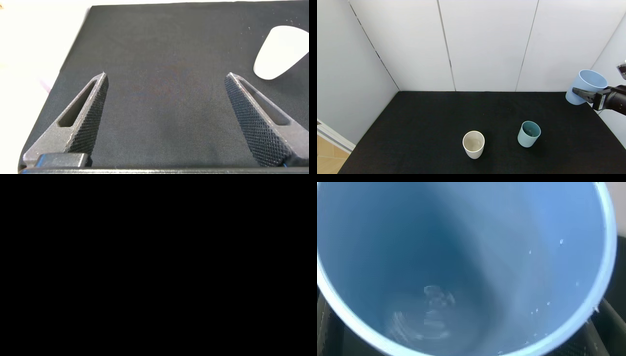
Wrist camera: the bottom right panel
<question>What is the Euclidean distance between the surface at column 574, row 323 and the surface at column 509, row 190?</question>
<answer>6 cm.</answer>
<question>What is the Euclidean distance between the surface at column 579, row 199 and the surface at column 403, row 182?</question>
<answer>6 cm.</answer>
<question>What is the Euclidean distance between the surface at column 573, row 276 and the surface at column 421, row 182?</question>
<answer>7 cm.</answer>
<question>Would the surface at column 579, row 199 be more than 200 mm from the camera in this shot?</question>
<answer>No.</answer>
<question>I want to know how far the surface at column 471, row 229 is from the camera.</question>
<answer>14 cm.</answer>
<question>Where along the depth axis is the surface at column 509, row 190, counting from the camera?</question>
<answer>12 cm.</answer>
